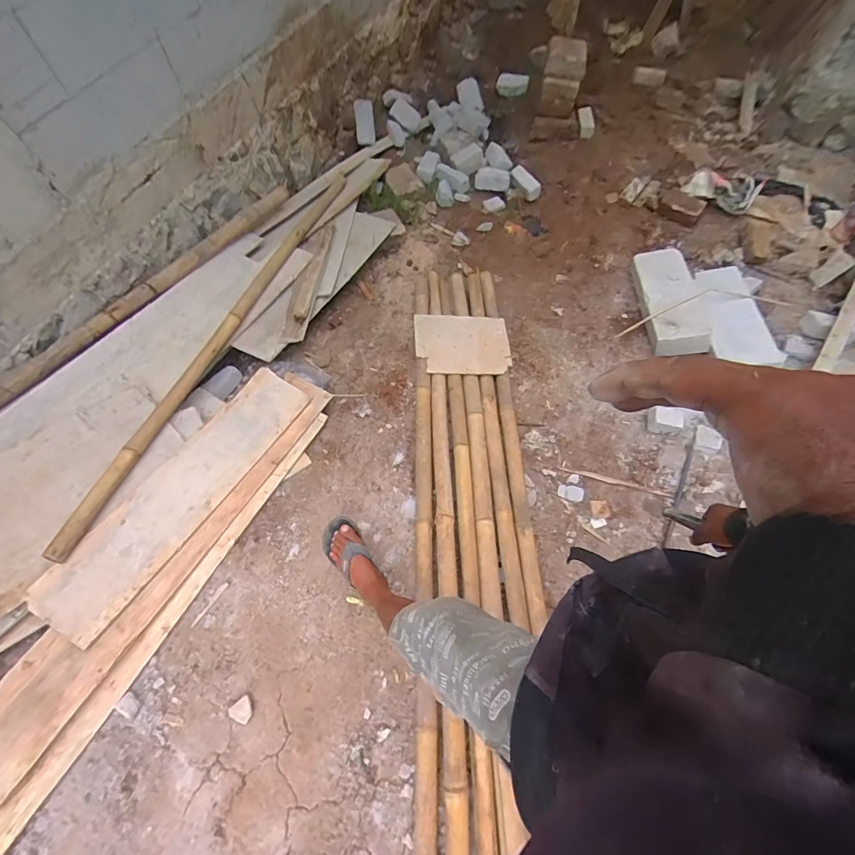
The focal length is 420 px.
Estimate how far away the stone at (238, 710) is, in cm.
103.1
